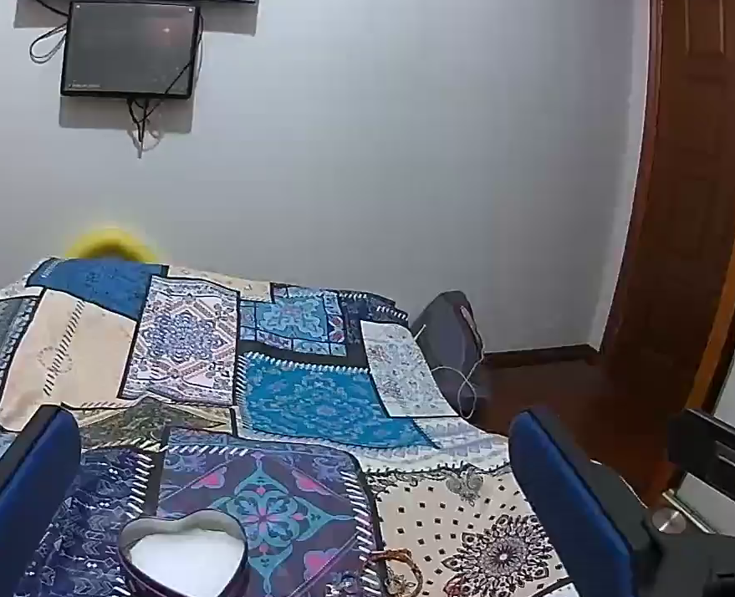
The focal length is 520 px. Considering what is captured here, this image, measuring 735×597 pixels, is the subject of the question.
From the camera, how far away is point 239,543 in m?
0.348

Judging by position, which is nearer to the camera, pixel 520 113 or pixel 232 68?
pixel 232 68

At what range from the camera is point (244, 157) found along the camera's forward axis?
4.859 ft

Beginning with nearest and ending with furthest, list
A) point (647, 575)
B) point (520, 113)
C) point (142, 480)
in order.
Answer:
point (647, 575) < point (142, 480) < point (520, 113)

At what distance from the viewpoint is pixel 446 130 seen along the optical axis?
169.1cm

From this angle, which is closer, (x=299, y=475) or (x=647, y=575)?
(x=647, y=575)

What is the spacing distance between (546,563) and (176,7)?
1473mm

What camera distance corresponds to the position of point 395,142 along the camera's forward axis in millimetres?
1639

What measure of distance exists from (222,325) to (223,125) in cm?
84.0

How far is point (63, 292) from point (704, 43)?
2.254 m

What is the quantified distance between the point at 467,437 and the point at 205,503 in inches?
15.15

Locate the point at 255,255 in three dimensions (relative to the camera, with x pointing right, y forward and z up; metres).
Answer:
(-0.354, 1.599, 0.136)

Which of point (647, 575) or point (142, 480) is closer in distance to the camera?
point (647, 575)

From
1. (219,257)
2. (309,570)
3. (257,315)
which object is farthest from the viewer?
(219,257)

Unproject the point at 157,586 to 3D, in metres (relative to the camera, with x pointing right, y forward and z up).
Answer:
(-0.134, 0.287, -0.199)

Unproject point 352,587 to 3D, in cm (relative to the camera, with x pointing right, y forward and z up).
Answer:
(-0.5, 36.8, -23.2)

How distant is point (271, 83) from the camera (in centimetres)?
143.1

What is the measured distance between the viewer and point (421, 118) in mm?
1641

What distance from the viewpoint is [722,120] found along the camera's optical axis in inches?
59.82

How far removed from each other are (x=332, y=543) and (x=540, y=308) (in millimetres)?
1894

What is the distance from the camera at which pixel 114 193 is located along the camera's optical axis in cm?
137.1

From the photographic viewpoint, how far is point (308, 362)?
831mm

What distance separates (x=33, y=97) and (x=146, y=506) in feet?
4.428
